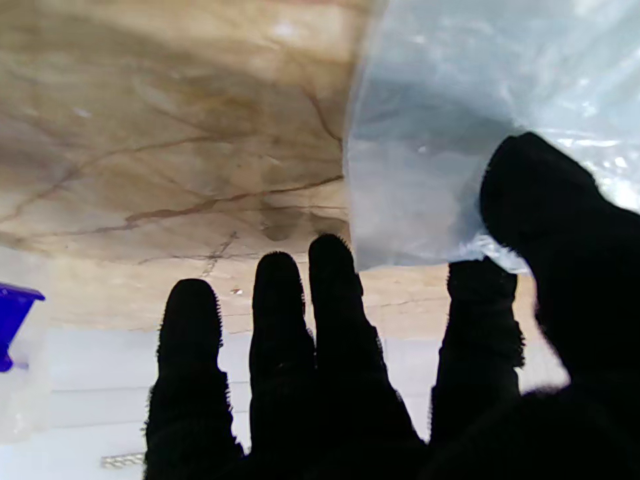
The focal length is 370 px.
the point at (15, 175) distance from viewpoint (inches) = 4.4
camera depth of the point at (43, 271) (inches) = 6.6
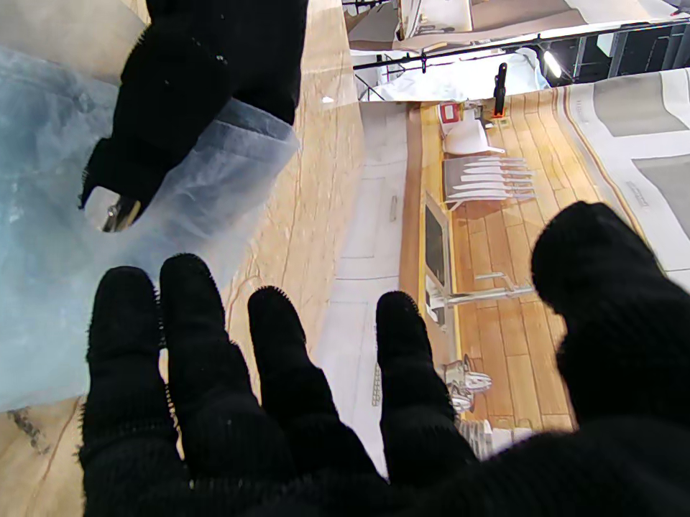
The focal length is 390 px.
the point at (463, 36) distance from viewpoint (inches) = 84.6
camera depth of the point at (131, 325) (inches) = 3.9
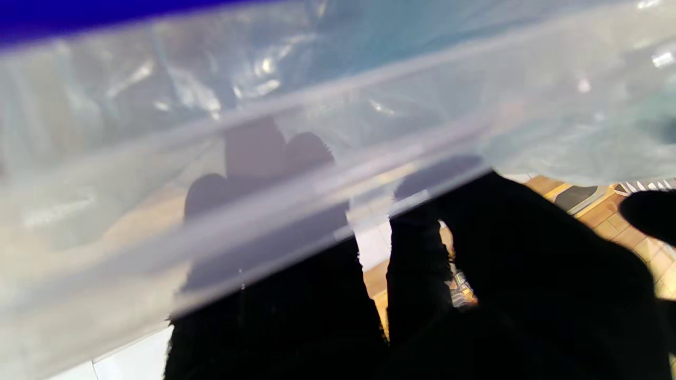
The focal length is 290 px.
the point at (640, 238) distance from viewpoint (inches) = 19.4
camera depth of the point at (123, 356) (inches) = 11.8
